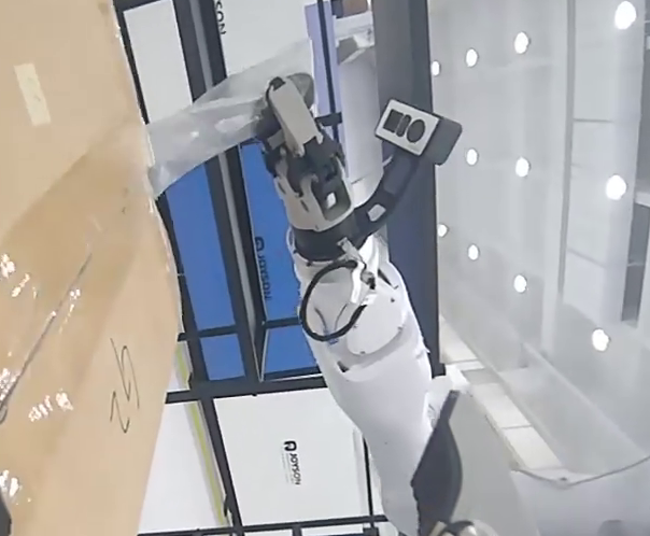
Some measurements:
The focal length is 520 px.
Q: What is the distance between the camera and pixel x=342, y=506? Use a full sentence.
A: From the viewpoint of this photo, pixel x=342, y=506 is 347.8 cm away.
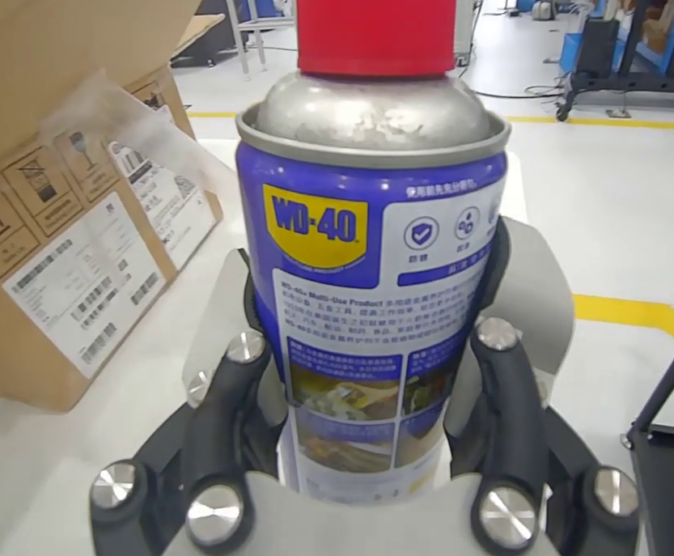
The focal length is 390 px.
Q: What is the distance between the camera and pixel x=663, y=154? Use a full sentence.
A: From the viewpoint of this photo, pixel x=663, y=154 is 171.5 cm away.
